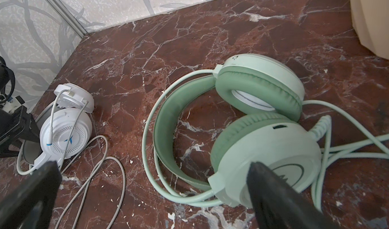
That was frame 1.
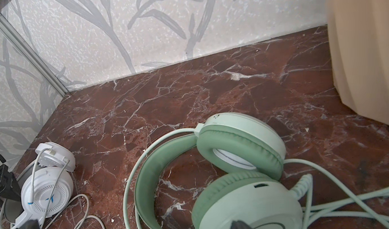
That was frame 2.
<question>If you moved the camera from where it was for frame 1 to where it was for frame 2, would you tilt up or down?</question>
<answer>up</answer>
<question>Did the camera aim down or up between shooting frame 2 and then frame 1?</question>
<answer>down</answer>
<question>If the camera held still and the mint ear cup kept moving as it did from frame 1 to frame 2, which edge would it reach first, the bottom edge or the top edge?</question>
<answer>the bottom edge</answer>
